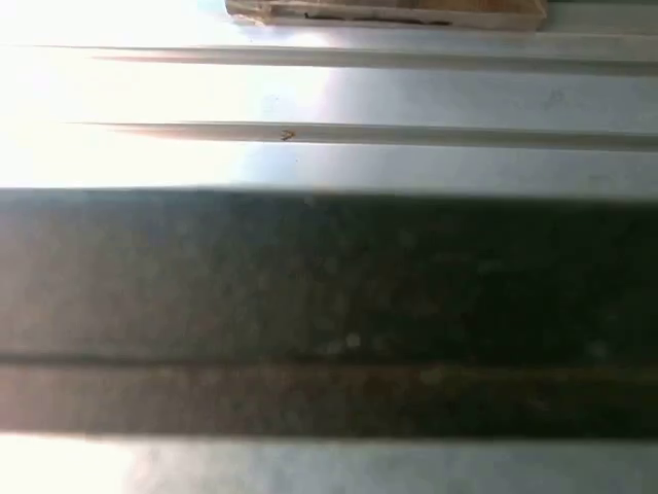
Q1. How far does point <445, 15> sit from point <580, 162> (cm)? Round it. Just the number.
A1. 10

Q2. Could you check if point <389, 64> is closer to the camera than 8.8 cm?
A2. No

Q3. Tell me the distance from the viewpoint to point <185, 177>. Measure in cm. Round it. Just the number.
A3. 20

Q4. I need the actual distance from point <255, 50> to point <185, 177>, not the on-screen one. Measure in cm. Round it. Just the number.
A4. 7

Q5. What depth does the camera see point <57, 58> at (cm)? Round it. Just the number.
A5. 20

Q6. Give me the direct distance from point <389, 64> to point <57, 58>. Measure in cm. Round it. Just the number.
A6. 17

